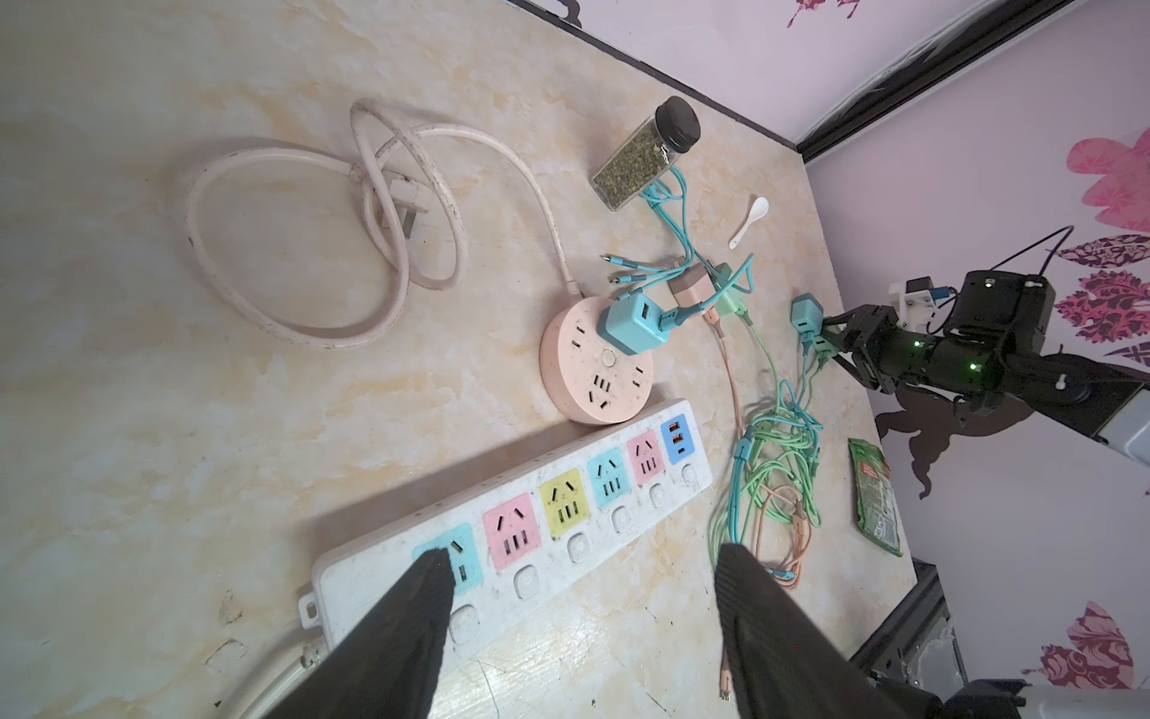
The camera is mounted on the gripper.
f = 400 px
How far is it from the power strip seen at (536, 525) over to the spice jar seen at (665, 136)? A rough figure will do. Roughly 0.30 meters.
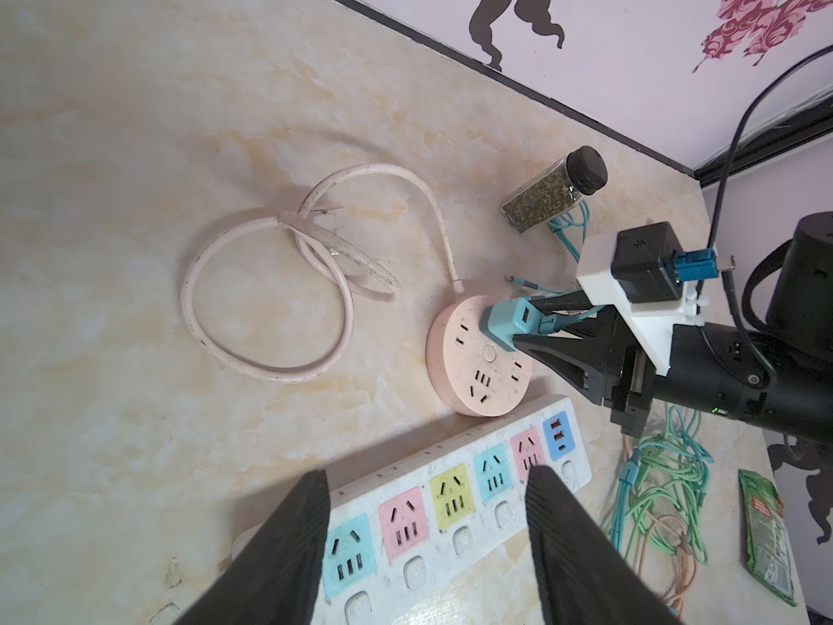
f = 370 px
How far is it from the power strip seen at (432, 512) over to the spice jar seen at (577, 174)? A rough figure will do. Roughly 0.30 meters.
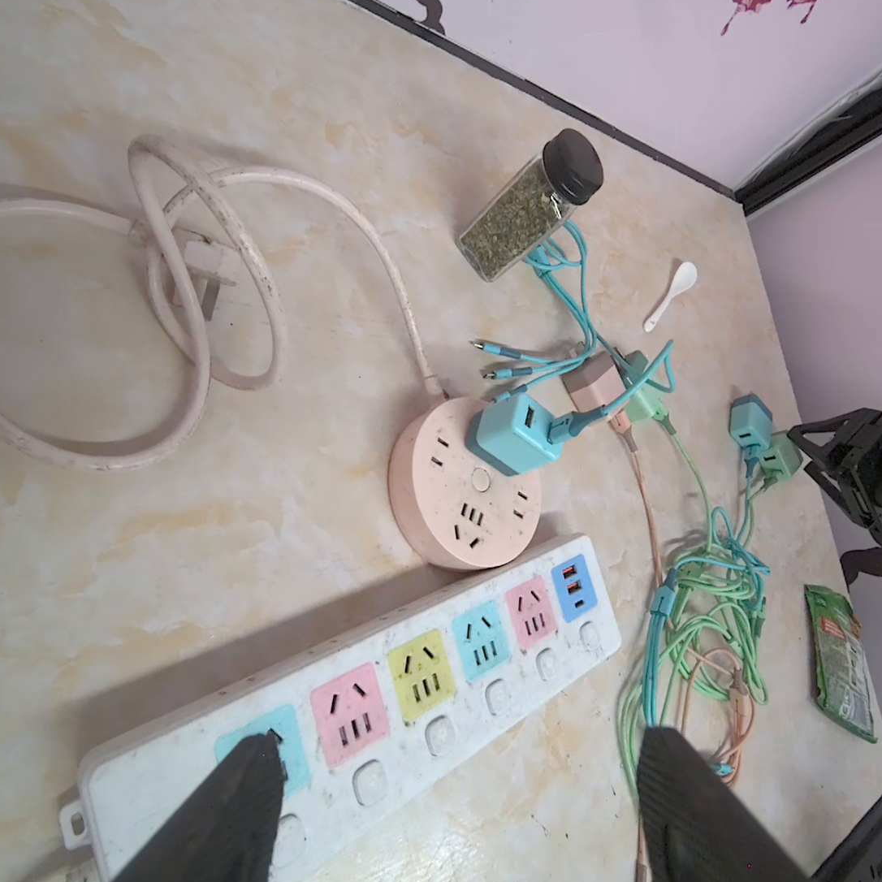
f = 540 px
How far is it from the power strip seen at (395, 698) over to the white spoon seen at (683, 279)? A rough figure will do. Roughly 0.52 meters.
